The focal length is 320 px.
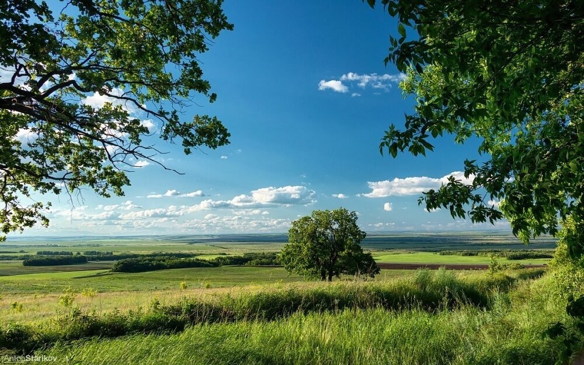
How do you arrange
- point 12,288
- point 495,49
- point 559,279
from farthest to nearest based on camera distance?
point 12,288 > point 559,279 > point 495,49

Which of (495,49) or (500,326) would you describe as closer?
(495,49)

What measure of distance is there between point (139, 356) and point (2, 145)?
9258mm

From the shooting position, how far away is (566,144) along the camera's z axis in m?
3.84

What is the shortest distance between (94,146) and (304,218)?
37236 millimetres

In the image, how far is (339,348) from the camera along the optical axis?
23.5 feet

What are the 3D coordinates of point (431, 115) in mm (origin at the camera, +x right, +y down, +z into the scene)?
(1462, -699, 3369)

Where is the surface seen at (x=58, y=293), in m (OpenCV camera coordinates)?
(-25.59, 12.17, 35.22)

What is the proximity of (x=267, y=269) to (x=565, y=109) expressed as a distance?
72.9 metres

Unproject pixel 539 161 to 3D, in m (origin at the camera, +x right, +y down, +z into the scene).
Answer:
(2.66, -0.23, 3.44)

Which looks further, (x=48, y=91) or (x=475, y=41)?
(x=48, y=91)

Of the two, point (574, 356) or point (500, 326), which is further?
point (500, 326)

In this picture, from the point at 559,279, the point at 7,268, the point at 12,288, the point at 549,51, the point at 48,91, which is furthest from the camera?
the point at 7,268

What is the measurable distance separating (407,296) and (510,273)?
1861 cm

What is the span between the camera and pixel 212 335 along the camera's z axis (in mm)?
7527

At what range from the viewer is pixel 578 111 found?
3.92 metres

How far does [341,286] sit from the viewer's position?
15.3 m

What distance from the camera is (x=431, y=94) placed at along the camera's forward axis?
4.43 meters

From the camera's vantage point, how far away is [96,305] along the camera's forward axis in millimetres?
15883

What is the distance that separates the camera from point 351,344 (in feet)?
24.2

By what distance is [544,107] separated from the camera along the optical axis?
15.2 ft

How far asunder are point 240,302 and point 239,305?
260 millimetres

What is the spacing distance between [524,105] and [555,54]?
1.07 m
